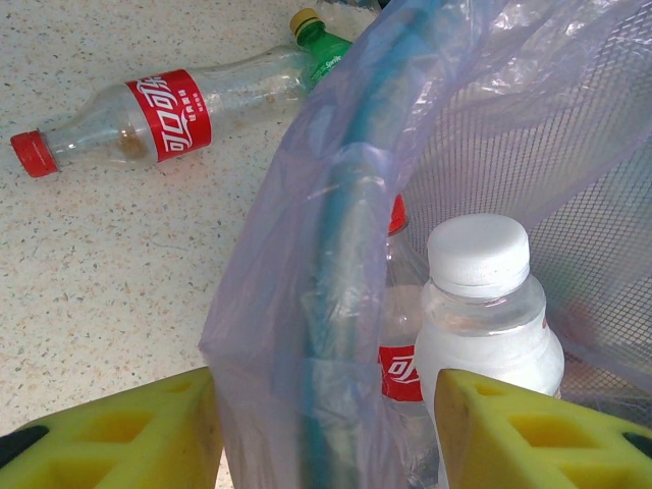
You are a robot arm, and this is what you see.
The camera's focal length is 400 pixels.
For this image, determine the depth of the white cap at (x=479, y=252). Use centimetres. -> ~15.7 cm.
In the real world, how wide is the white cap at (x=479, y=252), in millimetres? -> ~40 mm.
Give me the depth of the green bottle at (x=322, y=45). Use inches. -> ~14.8 in.
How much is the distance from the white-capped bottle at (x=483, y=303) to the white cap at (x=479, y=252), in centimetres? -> ~2.3 cm.
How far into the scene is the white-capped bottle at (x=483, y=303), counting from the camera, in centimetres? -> ~16.4 cm.
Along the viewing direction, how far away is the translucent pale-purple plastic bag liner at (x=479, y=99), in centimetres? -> ~17.9 cm.
